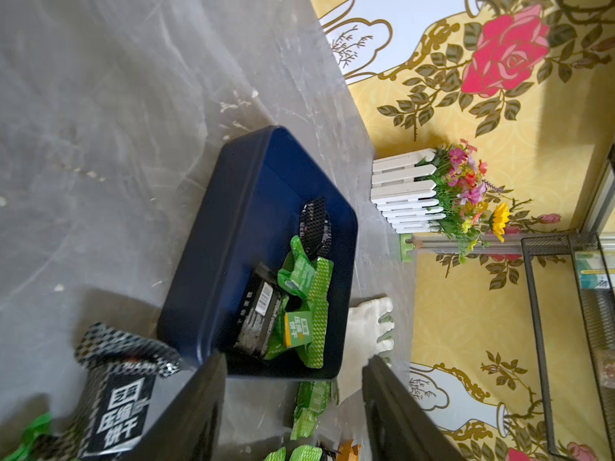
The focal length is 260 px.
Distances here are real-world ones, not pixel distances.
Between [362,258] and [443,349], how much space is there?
0.473 meters

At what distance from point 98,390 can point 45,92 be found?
0.523 feet

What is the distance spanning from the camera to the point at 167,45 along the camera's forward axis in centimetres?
19.2

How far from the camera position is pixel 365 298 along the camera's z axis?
0.503 metres

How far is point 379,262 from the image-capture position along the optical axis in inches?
22.75

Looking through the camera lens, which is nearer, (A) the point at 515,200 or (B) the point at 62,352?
(B) the point at 62,352

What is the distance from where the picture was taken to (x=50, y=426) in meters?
0.133

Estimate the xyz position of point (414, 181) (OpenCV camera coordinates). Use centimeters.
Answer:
(20.5, -9.0, 51.6)

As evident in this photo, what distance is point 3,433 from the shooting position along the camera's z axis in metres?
0.119

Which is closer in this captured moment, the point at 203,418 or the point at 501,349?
the point at 203,418

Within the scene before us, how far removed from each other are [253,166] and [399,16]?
383 mm

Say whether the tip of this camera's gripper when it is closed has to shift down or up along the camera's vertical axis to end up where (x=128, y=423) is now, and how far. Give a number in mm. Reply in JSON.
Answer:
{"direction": "down", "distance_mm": 58}

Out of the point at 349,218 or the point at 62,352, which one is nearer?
the point at 62,352

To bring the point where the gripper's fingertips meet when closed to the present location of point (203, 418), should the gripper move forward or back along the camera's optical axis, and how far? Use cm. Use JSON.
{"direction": "back", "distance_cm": 1.8}

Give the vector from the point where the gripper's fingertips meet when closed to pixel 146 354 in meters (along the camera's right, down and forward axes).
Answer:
(-0.098, 0.027, 0.064)

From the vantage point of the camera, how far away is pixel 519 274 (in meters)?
0.769

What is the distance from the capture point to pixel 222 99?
236 mm

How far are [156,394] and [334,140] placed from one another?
1.256 feet

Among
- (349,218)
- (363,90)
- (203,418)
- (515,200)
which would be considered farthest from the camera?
(515,200)

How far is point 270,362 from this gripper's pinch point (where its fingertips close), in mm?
177

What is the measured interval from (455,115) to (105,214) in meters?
0.590

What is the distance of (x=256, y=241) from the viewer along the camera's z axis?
0.866 ft

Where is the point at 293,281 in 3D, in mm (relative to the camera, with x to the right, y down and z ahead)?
(-16, 52, 284)

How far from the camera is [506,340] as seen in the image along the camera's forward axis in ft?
2.360

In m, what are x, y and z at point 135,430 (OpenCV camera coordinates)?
(-0.103, 0.111, 0.149)

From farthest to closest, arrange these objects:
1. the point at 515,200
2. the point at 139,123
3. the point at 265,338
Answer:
1. the point at 515,200
2. the point at 265,338
3. the point at 139,123

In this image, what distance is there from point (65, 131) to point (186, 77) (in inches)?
4.00
